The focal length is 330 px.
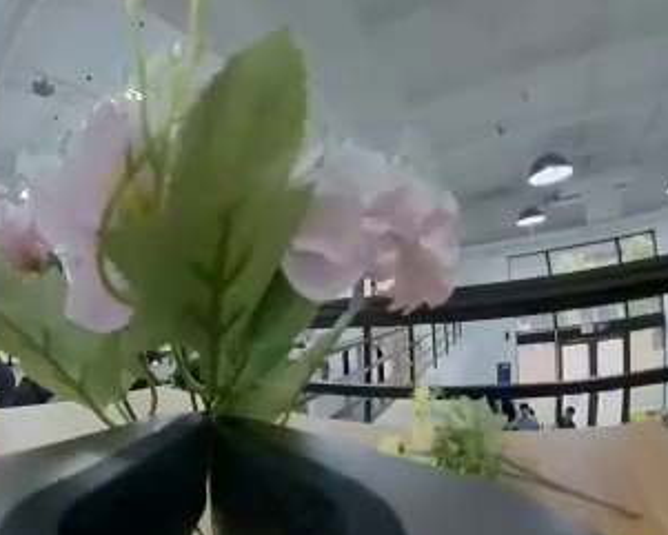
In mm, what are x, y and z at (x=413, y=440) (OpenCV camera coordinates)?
(116, 228, 446)

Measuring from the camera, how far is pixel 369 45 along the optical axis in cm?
309.6

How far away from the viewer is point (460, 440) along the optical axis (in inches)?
16.39

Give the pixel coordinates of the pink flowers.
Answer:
(83, 192)

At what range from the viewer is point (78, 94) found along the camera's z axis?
269.3cm

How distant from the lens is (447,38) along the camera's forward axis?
3.157 meters

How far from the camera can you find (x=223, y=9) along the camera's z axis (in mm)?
1079

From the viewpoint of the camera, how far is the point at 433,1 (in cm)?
265.8

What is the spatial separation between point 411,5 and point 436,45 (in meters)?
0.644

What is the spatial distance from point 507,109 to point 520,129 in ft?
2.040

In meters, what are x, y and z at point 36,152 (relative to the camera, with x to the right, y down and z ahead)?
(-4.236, -1.722, 3.428)

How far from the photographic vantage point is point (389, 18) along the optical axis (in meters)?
2.804

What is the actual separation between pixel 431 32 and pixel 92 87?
3650mm

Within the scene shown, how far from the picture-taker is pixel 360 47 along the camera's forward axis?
3100 millimetres

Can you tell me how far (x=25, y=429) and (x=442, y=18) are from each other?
4018 mm
